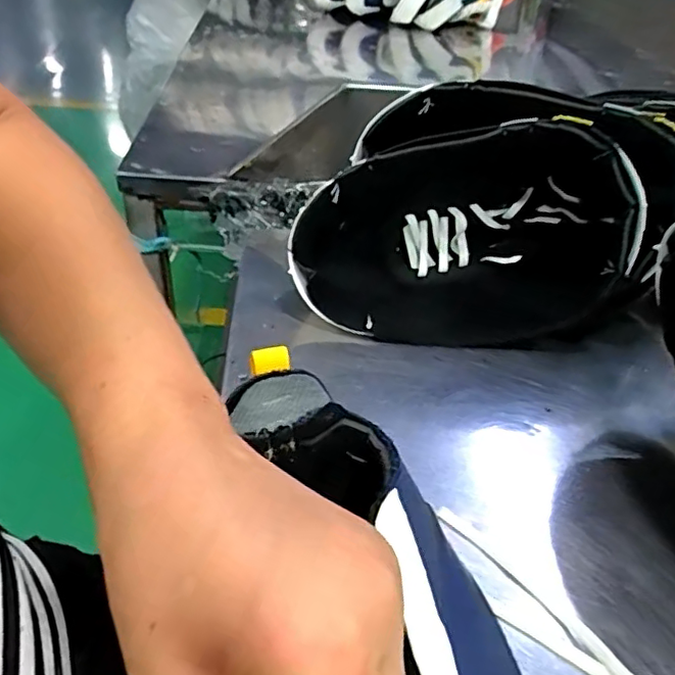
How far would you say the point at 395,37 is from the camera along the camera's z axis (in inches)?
46.54

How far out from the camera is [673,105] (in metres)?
0.429

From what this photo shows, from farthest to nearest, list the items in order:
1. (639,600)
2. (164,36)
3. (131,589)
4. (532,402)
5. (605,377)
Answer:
(164,36) > (605,377) > (532,402) > (639,600) > (131,589)

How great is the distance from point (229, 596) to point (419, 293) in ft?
1.052

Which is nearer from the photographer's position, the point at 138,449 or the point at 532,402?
the point at 138,449

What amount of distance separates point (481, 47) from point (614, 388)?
3.571 ft

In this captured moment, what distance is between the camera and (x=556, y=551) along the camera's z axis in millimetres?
300

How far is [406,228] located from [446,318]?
7.3 centimetres

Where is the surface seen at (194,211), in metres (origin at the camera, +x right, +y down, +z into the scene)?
(-0.142, -0.125, 0.602)

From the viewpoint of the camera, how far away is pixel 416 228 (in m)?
0.445

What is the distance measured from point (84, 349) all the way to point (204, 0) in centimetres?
196.0

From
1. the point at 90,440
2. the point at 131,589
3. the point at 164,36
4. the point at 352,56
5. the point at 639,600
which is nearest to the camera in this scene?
the point at 131,589

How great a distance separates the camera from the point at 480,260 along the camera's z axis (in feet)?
1.485

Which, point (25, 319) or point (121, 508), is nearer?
point (121, 508)

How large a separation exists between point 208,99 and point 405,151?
4.684ft

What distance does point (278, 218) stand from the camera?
57.7 centimetres

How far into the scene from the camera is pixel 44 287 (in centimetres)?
21.9

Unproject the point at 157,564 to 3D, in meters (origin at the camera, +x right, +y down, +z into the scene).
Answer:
(-0.047, 0.059, 0.155)

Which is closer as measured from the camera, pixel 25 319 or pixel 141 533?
pixel 141 533

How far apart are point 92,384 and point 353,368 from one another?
231 mm

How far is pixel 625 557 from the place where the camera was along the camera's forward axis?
299mm

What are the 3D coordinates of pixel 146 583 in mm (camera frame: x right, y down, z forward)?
(-50, 64, 154)

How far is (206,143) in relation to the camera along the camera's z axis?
1782 millimetres
